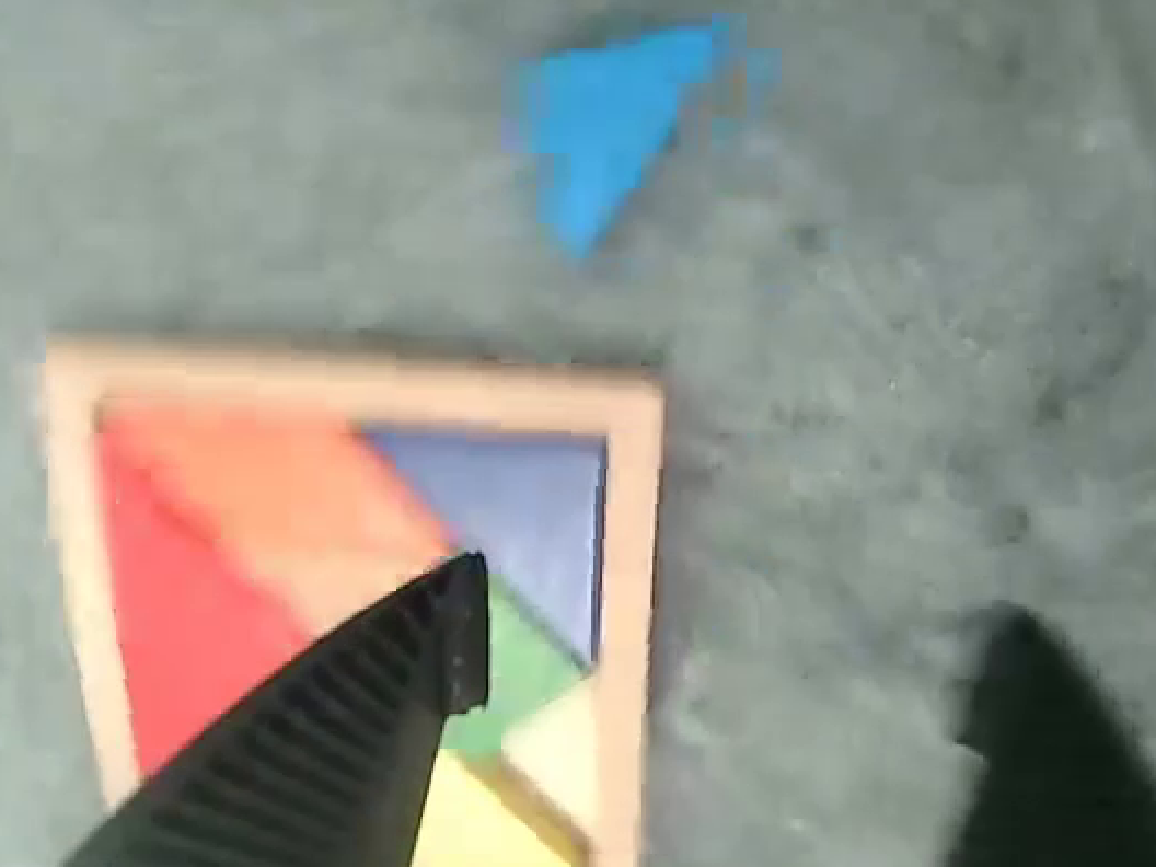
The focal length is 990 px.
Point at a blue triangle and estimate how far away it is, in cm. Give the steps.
Location: (603, 106)
Endpoints: (542, 62), (662, 146)
Size in pixels = sqrt((662 - 542)^2 + (146 - 62)^2) = 146 px
Real size: about 2.6 cm
Depth = focal length * real size / size in pixels = 990 * 2.6 / 146 = 17.6 cm
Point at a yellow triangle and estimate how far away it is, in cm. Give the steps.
Location: (548, 745)
Endpoints: (509, 760), (594, 757)
Size in pixels = sqrt((594 - 509)^2 + (760 - 757)^2) = 85 px
Real size: about 1.9 cm
Depth = focal length * real size / size in pixels = 990 * 1.9 / 85 = 22.1 cm
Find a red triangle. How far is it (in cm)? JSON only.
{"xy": [202, 636], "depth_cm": 22.5}
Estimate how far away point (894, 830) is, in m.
0.219
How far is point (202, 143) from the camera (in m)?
0.193
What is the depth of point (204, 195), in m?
0.197
